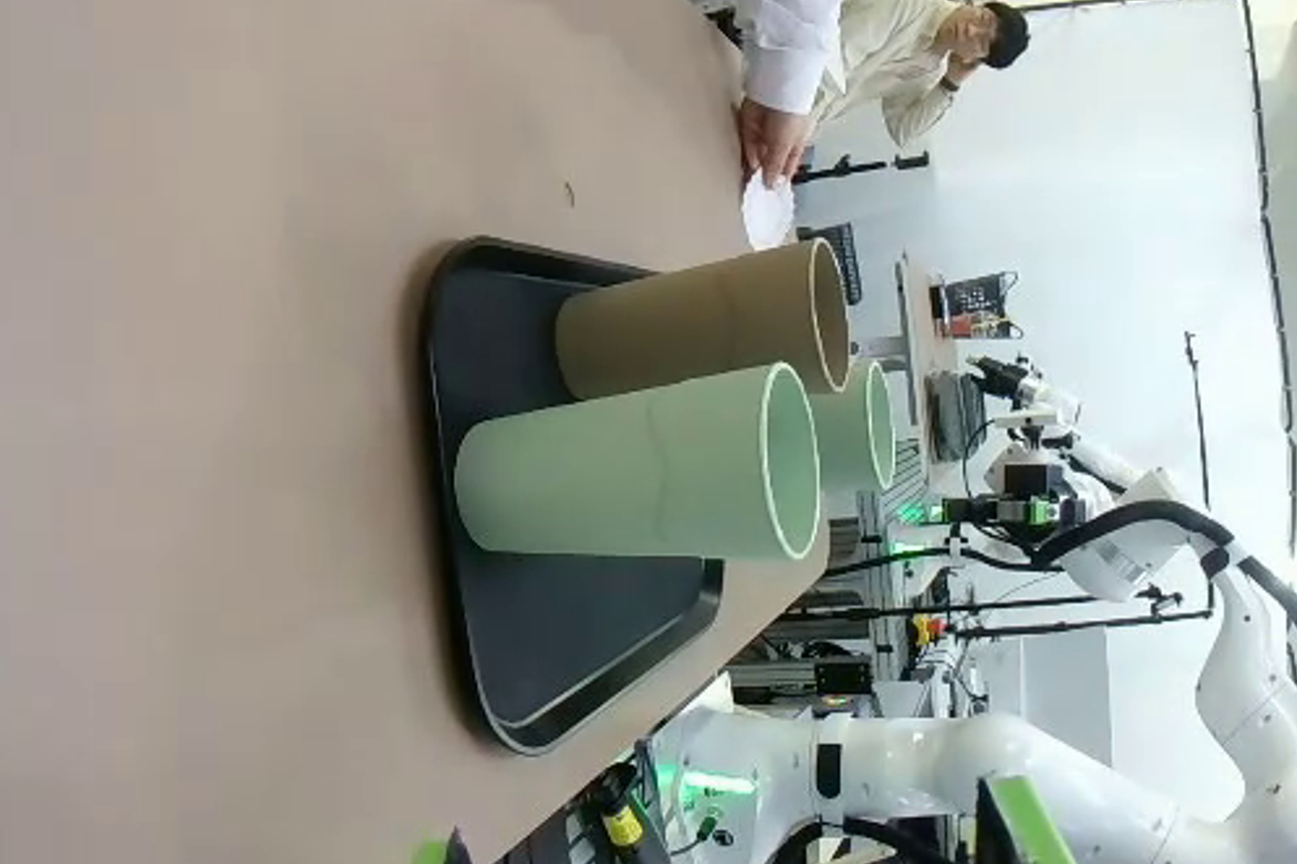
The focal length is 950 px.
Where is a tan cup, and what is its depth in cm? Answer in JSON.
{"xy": [758, 309], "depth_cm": 48.6}
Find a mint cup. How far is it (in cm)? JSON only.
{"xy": [700, 465], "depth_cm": 38.4}
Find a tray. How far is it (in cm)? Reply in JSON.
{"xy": [557, 635], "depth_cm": 50.9}
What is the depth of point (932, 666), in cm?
265.7
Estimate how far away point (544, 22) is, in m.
0.548
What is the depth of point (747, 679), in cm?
258.1
